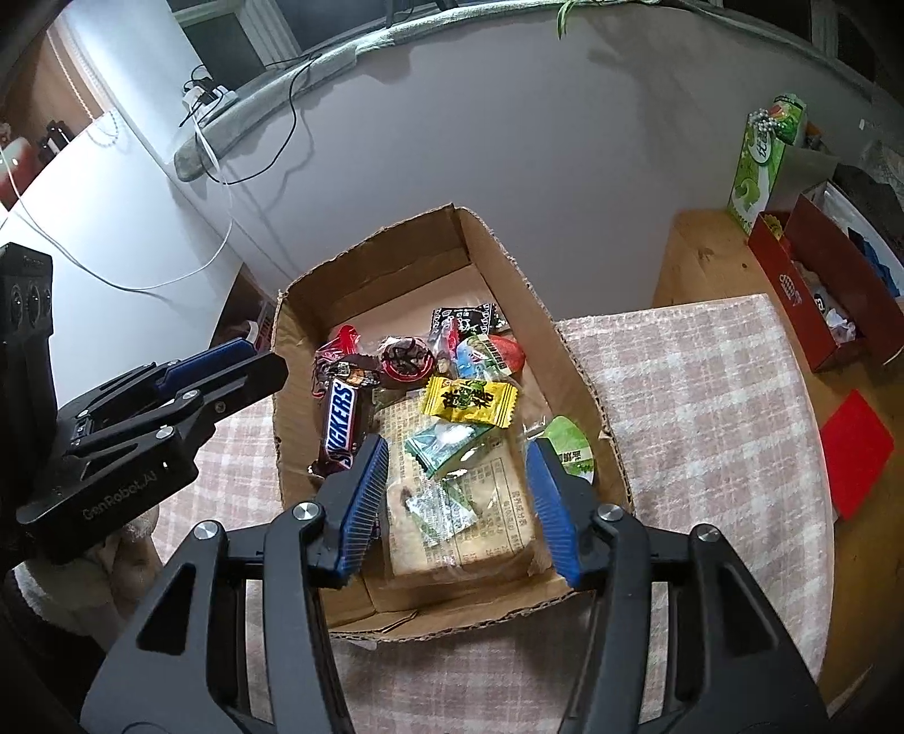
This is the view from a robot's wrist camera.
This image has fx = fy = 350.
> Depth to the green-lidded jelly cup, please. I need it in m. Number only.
0.171
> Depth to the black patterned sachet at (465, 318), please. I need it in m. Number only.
0.250
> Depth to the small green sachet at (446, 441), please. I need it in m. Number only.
0.171
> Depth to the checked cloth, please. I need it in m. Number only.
0.187
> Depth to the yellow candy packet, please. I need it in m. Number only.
0.174
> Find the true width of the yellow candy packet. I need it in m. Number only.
0.023
